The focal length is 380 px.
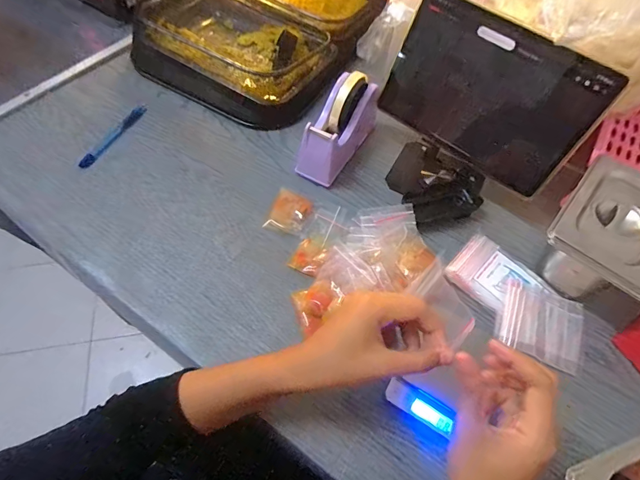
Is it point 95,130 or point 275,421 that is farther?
point 95,130

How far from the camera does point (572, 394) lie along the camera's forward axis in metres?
0.43

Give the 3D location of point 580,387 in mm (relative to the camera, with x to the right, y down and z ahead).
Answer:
(299, 170, 435)

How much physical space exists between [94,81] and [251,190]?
35.2 cm

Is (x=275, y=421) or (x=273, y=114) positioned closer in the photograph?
(x=275, y=421)

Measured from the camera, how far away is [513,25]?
1.437 ft

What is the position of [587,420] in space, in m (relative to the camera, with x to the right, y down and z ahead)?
(0.297, 0.200, 0.419)

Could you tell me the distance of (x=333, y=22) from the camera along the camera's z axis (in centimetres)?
67.1

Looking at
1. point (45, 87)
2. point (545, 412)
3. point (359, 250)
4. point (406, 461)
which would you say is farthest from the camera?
point (45, 87)

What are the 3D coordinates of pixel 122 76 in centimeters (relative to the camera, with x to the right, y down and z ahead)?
(-33.2, -27.4, 63.5)

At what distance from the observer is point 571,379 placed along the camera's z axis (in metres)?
0.44

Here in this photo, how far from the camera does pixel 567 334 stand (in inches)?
17.72

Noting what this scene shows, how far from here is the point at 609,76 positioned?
40.3 centimetres

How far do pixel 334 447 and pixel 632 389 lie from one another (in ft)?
1.15

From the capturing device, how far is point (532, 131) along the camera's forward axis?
469mm

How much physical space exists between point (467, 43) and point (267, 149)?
12.11 inches

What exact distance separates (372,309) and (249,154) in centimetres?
36.3

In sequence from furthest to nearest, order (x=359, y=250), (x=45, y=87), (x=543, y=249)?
(x=45, y=87)
(x=543, y=249)
(x=359, y=250)

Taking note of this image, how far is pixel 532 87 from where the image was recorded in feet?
1.48

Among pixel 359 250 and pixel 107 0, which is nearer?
pixel 359 250

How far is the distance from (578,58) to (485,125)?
0.386 feet

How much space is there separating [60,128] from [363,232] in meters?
0.48

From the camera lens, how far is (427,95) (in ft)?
1.71
